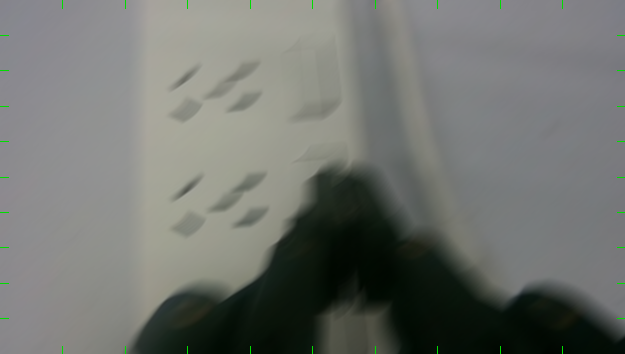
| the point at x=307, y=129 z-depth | 12 cm |
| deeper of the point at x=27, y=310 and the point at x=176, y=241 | the point at x=27, y=310 |
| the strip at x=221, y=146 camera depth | 12 cm |
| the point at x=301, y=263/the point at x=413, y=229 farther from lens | the point at x=413, y=229 |
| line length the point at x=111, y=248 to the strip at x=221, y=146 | 7 cm |
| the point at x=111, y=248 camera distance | 14 cm |
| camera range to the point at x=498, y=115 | 14 cm |
